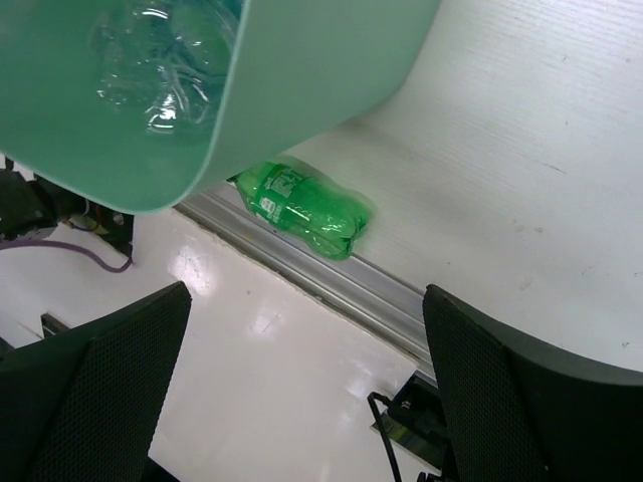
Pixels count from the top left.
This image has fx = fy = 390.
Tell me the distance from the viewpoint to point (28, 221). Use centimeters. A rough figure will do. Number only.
46
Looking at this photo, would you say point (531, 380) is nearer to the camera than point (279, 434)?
yes
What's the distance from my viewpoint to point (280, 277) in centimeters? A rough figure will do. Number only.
46
